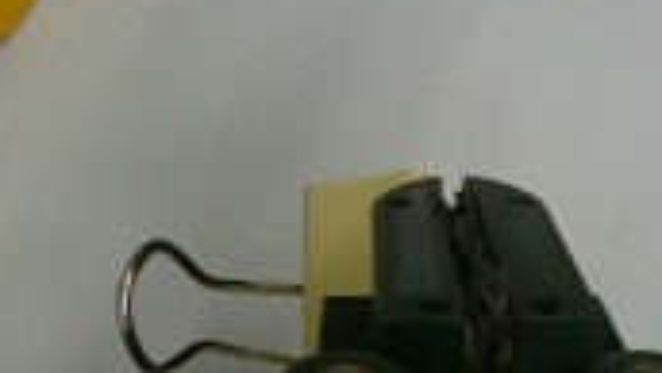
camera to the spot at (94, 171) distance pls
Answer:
around 24.2 centimetres
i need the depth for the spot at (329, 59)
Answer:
around 25.4 centimetres
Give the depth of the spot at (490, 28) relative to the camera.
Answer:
around 25.6 centimetres
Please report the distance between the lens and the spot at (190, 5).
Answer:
around 26.3 centimetres
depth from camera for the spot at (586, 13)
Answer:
around 25.7 centimetres
